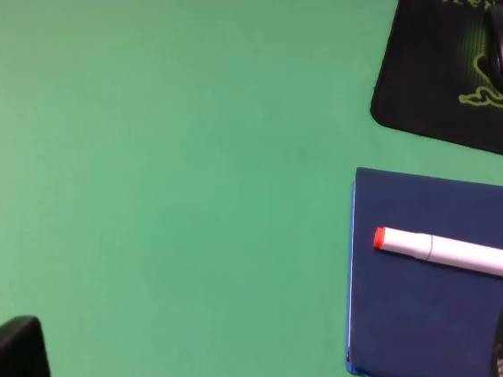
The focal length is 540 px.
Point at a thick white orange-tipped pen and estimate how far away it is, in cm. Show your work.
Position in the image: (430, 248)
Edge pixels: (449, 265), (454, 240)
Apparent size = sqrt((454 - 449)^2 + (265 - 240)^2) = 25 px
True size ≈ 1.8 cm
Distance = focal length * true size / apparent size = 540 * 1.8 / 25 = 38.9 cm
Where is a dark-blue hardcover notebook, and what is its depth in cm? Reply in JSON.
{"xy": [422, 322], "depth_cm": 36.3}
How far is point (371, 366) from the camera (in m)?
0.348
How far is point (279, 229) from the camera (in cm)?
40.7
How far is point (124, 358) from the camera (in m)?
0.353
